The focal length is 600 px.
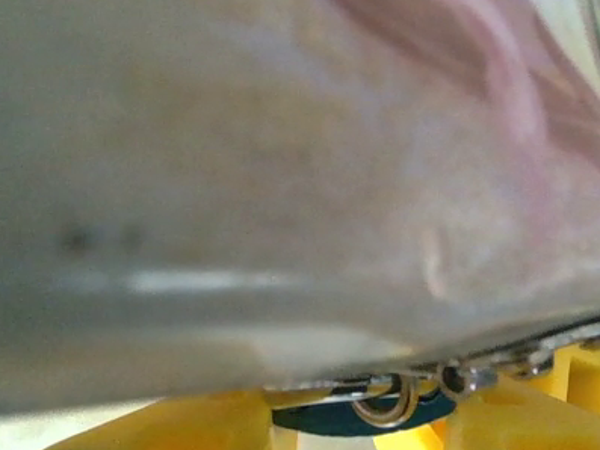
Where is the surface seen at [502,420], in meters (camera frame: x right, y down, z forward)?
(0.025, 0.024, 0.072)

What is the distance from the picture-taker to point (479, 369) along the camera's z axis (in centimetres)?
8.0

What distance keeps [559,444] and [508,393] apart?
10 millimetres

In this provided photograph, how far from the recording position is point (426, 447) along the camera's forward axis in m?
0.11

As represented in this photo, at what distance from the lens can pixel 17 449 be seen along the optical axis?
12.5 centimetres

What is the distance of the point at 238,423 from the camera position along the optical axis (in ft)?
0.24

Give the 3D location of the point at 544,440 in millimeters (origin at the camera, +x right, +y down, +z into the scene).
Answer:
(30, 26, 71)

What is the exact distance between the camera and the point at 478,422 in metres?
0.07

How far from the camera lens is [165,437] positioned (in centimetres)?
7.5

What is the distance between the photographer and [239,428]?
0.07 metres

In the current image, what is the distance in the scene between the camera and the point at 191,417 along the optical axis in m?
0.08

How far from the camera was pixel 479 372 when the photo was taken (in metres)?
0.08

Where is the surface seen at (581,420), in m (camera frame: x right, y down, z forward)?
(0.035, 0.024, 0.071)
